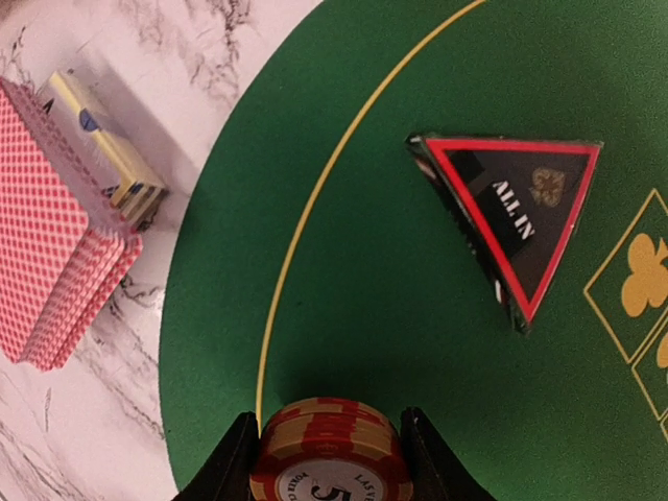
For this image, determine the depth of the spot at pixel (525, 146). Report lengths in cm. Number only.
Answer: 9.2
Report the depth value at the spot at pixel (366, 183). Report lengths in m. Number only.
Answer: 0.106
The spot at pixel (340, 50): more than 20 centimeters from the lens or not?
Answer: No
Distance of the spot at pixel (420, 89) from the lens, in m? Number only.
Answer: 0.104
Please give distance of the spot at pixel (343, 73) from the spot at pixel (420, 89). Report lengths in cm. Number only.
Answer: 2.5
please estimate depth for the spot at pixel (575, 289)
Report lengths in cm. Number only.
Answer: 10.2
